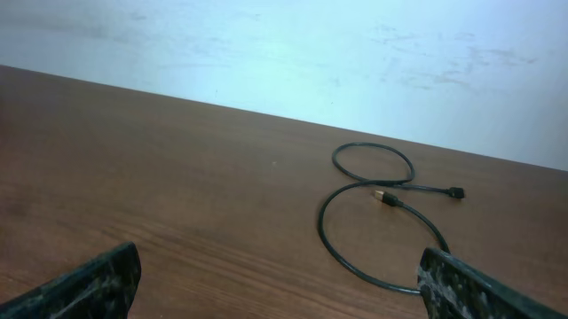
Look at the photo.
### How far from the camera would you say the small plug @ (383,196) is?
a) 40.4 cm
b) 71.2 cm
a)

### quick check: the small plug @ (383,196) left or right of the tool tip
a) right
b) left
a)

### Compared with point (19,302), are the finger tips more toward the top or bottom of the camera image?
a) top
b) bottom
a)

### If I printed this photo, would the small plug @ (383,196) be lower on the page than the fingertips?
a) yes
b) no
b)

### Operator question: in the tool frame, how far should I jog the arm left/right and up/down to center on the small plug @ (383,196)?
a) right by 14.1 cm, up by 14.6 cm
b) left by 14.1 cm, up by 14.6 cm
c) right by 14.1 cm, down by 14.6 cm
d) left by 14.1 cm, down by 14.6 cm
c)

